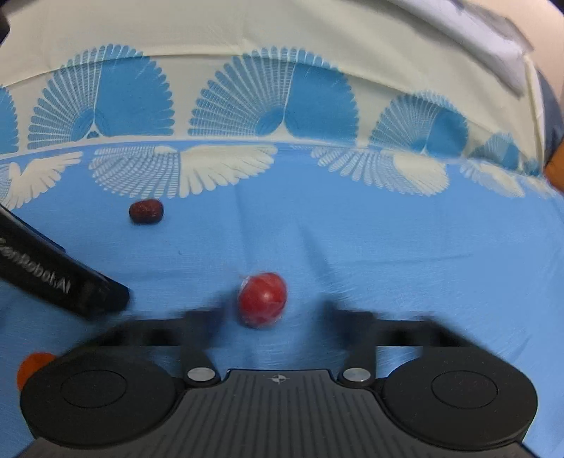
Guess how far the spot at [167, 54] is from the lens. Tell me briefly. Looks like 11.5 inches.
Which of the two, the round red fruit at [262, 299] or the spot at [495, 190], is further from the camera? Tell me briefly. The spot at [495, 190] is further away.
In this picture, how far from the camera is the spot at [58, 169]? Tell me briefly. The camera is 10.9 inches from the spot at [58, 169].
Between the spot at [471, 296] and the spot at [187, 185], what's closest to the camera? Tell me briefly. The nearer one is the spot at [471, 296].
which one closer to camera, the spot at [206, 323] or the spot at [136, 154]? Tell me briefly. It's the spot at [206, 323].
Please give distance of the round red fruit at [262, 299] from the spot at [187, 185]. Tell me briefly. Around 7.0 inches, point to point.
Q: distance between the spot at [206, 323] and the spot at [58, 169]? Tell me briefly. It's about 15.0 inches.
